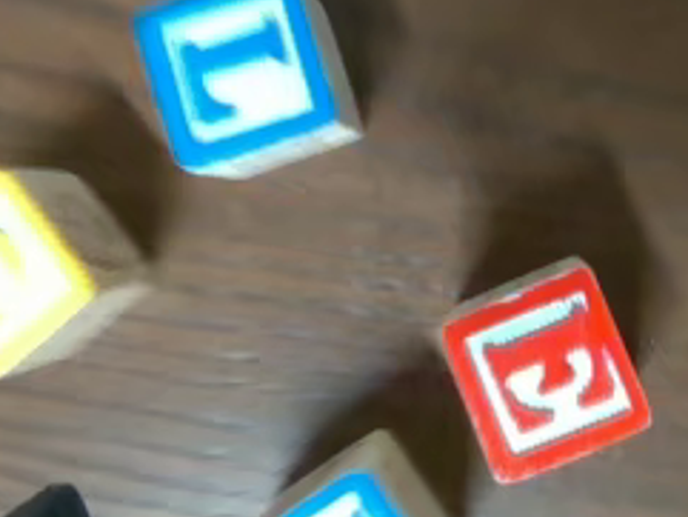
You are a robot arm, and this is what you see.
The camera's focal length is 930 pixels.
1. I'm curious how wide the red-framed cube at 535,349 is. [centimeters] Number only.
2.9
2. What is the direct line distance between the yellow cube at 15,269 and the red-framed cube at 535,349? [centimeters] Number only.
9.5
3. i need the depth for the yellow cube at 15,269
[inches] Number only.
6.6
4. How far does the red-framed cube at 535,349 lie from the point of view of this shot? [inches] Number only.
6.3
